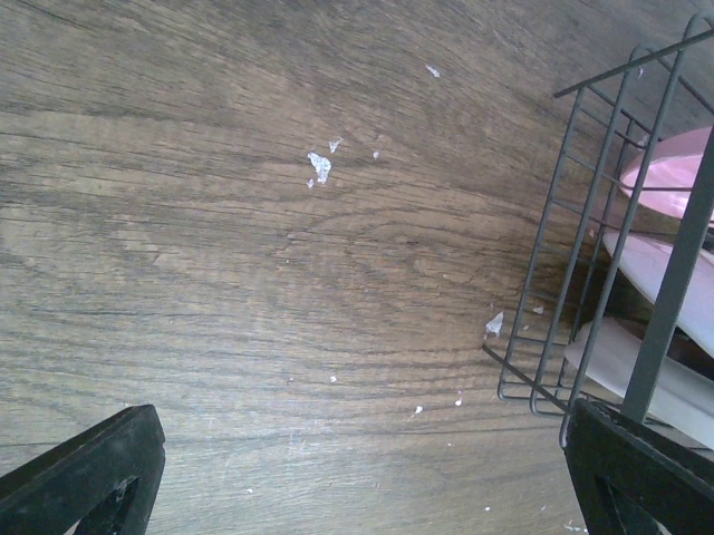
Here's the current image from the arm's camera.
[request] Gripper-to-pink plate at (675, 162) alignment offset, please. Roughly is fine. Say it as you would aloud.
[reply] Eighteen centimetres right, then two centimetres up
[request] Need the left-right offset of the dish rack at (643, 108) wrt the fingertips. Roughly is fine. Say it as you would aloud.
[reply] Twenty-two centimetres right
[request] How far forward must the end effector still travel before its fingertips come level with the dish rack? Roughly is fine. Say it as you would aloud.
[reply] Twenty-nine centimetres
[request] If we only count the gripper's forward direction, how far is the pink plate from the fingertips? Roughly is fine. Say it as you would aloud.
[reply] Eighteen centimetres
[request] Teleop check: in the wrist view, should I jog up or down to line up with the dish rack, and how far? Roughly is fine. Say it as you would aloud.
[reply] Five centimetres up
